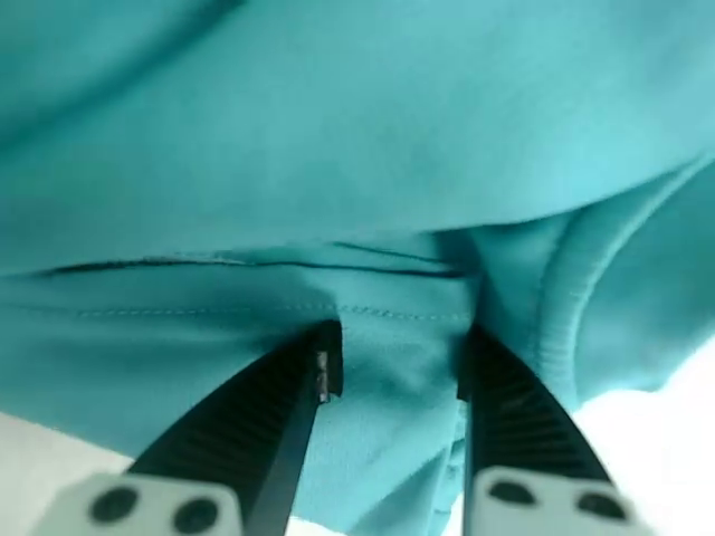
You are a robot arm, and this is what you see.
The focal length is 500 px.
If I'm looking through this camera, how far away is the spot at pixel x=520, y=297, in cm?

12.1 centimetres

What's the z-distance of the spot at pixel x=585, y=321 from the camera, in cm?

12.2 centimetres

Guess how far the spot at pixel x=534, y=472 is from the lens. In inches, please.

3.2 inches

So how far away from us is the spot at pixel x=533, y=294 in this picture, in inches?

4.7 inches

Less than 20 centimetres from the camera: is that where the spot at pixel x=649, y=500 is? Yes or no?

yes

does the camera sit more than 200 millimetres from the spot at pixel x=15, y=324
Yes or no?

no

